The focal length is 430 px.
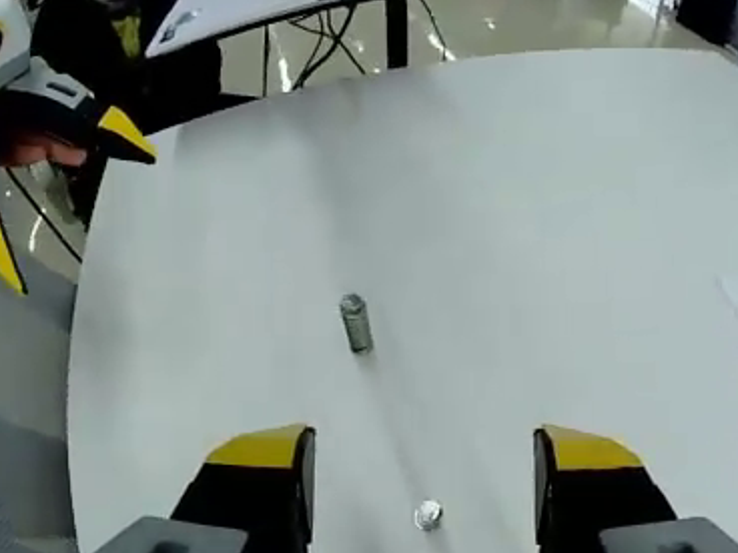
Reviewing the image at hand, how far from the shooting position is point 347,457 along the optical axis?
0.25 meters

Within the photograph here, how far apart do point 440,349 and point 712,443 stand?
221 millimetres

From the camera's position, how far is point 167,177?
0.43m

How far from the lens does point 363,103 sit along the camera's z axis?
48.6 centimetres

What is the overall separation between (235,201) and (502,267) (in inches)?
10.09

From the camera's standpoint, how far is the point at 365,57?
1.89 metres

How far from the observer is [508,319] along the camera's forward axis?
0.30 metres

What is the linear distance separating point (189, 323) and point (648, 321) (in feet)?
1.19

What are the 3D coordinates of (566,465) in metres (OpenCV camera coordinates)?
(0.043, 0.043, 0.081)

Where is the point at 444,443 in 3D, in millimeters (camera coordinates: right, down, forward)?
(45, 106, 250)

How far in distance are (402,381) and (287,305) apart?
0.11m

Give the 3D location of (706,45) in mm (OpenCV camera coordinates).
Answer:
(3032, -2097, 2511)

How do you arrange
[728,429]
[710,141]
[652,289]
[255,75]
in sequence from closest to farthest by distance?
[728,429] → [652,289] → [710,141] → [255,75]

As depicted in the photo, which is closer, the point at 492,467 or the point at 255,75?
the point at 492,467

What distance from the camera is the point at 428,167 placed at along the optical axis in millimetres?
404

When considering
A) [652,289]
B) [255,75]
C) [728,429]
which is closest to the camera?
[728,429]

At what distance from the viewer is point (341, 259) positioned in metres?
0.34

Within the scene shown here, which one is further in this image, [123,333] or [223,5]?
[223,5]

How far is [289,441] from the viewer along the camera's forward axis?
100 mm

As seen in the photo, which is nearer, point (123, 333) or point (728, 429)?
point (728, 429)

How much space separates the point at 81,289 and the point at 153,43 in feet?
0.88

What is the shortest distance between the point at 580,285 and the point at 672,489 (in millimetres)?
177

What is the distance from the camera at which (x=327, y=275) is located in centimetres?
33.6
